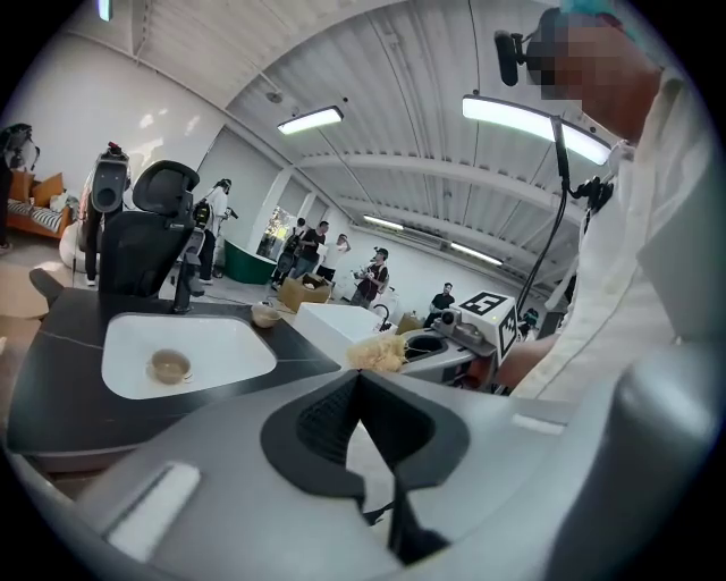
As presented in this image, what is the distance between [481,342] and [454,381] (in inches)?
2.24

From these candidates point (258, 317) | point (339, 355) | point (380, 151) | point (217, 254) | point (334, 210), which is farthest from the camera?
point (334, 210)

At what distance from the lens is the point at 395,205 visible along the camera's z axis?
388.2cm

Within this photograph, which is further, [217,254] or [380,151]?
[217,254]

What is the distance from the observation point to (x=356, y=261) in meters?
5.213

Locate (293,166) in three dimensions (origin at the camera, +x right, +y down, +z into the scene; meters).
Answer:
(-1.550, -2.867, 3.428)

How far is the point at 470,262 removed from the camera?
3.964m

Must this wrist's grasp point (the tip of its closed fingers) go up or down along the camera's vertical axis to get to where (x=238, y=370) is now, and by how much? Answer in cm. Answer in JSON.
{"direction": "down", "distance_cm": 16.9}

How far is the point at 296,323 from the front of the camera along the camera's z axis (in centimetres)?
162.7

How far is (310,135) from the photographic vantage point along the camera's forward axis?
235.1cm

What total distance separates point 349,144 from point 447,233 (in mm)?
2865

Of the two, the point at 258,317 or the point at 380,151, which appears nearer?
the point at 258,317

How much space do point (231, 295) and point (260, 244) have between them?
200.4 cm

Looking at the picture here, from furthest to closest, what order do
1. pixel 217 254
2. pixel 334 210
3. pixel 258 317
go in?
1. pixel 334 210
2. pixel 217 254
3. pixel 258 317

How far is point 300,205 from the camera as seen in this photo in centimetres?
423.6

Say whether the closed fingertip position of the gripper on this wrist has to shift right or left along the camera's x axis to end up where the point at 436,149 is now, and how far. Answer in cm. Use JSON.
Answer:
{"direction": "right", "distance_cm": 96.8}

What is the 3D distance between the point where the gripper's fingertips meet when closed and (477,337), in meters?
0.146

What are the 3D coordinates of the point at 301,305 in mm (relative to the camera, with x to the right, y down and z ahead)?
(-564, 184, 1626)

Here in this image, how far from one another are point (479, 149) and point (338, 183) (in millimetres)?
3191

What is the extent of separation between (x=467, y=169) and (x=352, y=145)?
1.804 metres

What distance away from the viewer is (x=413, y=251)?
4684 millimetres

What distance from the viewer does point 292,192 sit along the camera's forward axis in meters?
3.873

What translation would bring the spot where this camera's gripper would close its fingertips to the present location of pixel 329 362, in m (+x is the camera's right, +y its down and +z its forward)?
(-0.115, 0.223, 0.482)

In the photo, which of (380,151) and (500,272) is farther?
(500,272)

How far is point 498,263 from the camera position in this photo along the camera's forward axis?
10.322 ft

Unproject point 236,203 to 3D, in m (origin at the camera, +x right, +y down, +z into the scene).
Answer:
(-2.548, -1.743, 2.929)

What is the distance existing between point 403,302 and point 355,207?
2927mm
